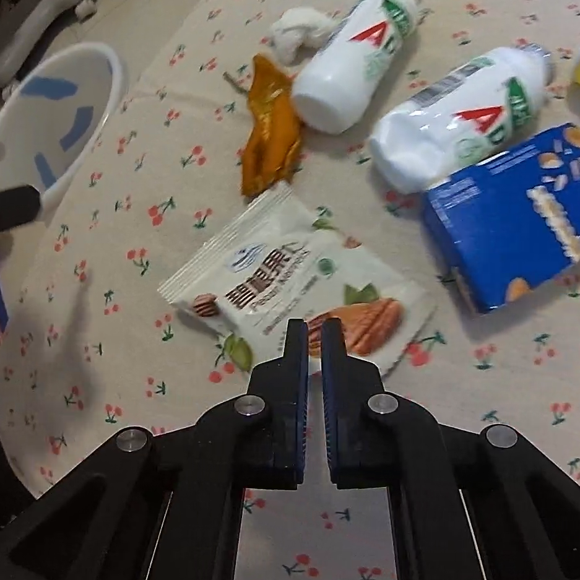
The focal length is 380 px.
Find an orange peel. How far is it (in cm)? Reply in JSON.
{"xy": [273, 125], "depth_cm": 18.5}
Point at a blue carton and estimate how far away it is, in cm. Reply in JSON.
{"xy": [530, 213], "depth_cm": 13.8}
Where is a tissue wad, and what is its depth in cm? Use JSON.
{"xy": [299, 33], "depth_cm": 20.1}
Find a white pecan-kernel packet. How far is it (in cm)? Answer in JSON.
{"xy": [292, 286], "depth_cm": 15.6}
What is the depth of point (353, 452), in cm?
6.7
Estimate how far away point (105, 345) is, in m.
0.18
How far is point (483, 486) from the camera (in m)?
0.06
